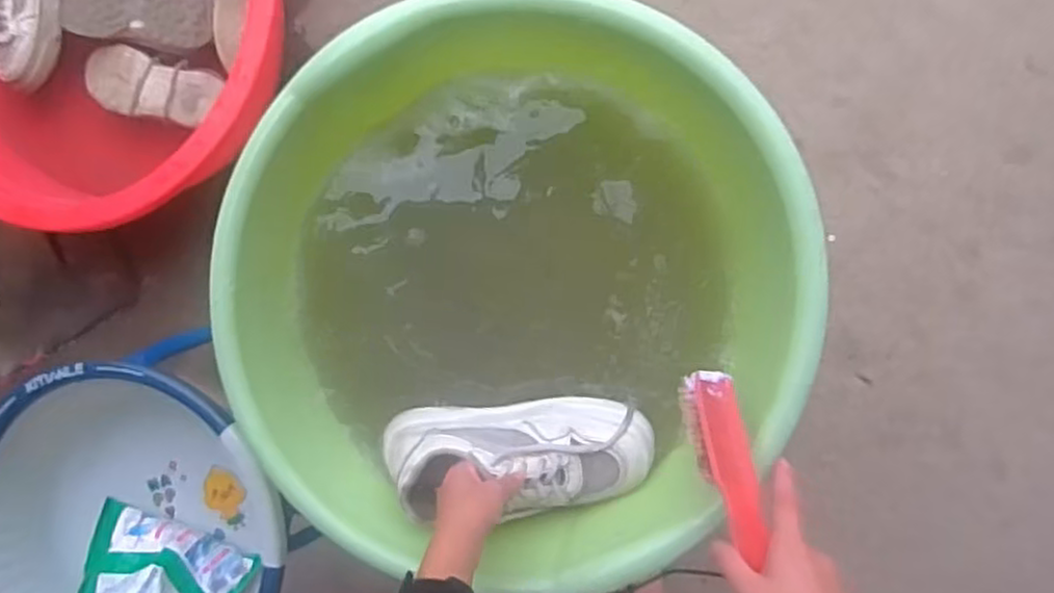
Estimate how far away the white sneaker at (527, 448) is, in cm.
67.9
